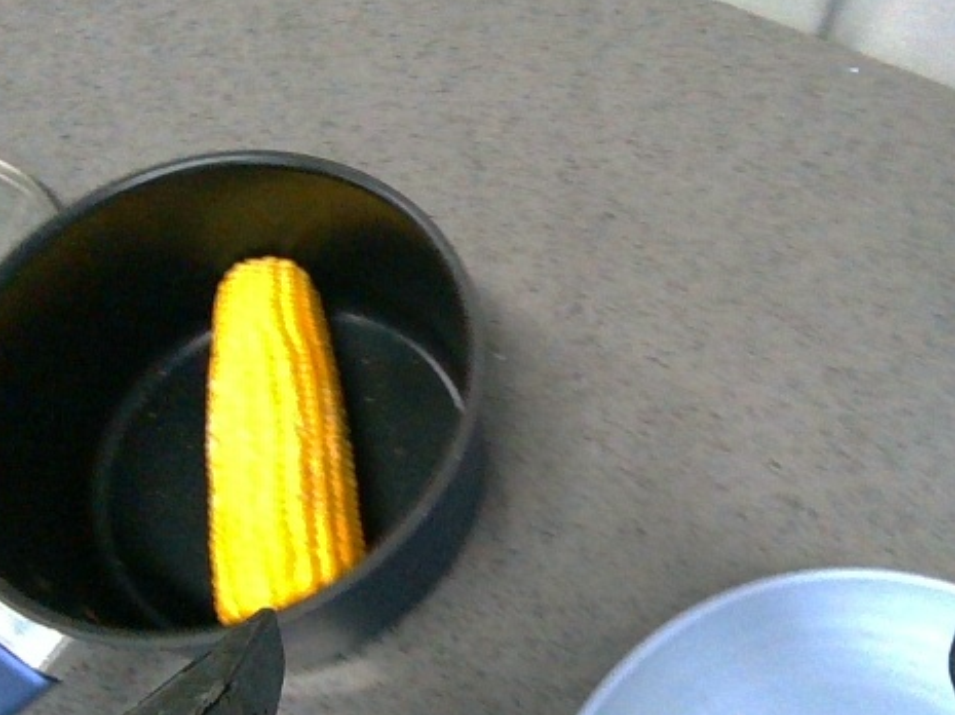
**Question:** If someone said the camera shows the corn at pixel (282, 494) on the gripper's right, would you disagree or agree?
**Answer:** Disagree.

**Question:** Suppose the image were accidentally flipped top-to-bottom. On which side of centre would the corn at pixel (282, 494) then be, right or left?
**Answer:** Left.

